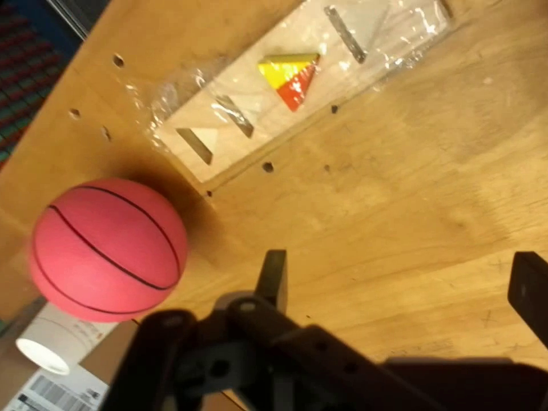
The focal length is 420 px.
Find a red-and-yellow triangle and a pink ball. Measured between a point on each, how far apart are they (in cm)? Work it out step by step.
Red-and-yellow triangle: at (287, 70), depth ≈ 23.8 cm
Pink ball: at (110, 238), depth ≈ 29.6 cm
Difference in the image plane ≈ 16.4 cm
Depth difference = 29.6 - 23.8 = 5.8 cm
Total distance = √(difference in the image plane² + depth difference²) = √(16.4² + 5.8²) = 17.4 cm
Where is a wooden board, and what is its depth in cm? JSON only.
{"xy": [209, 143], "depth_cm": 32.1}
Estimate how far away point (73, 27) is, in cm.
130.3
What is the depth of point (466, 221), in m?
0.298
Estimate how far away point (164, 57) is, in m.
0.293
